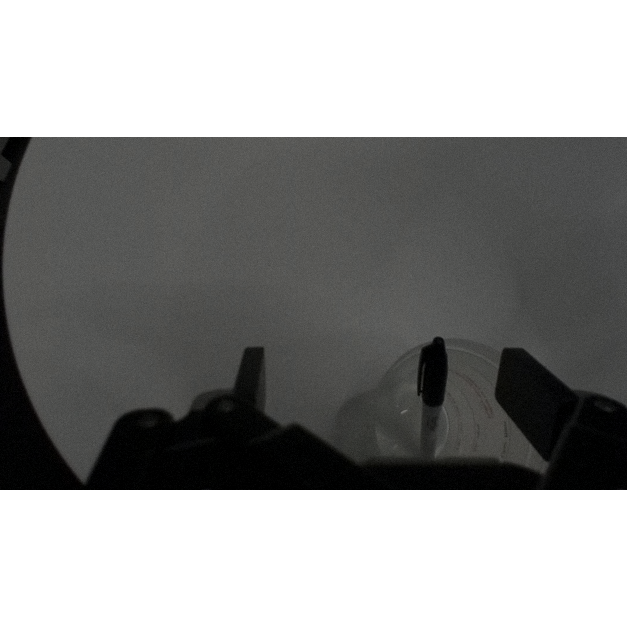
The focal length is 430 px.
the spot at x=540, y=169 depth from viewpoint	15 inches
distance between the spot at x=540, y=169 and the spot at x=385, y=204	6 inches
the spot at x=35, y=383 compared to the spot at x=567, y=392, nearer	The spot at x=567, y=392
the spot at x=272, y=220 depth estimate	15 inches
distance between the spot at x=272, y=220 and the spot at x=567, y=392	11 inches
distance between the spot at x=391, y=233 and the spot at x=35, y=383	12 inches
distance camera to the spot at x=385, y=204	15 inches
